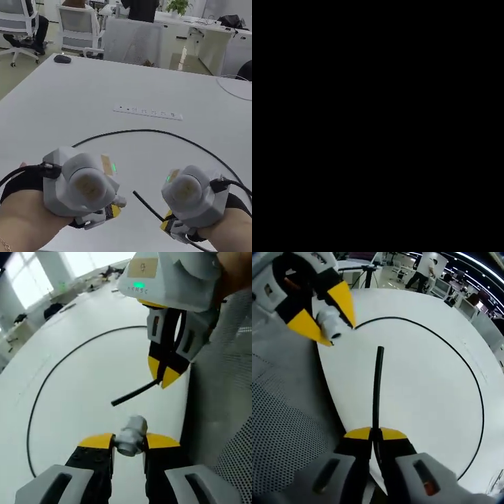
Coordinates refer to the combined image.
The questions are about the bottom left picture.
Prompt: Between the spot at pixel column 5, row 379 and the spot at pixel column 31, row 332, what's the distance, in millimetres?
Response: 2776mm or so.

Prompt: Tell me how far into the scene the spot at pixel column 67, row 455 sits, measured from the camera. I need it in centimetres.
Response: 25.5cm from the camera.

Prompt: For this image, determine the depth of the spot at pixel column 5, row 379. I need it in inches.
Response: Somewhere near 25.7in.

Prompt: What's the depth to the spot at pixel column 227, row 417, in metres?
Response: Depth: 0.200m.

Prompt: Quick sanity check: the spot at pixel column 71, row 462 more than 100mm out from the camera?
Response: No

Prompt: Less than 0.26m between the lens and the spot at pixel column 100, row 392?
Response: No

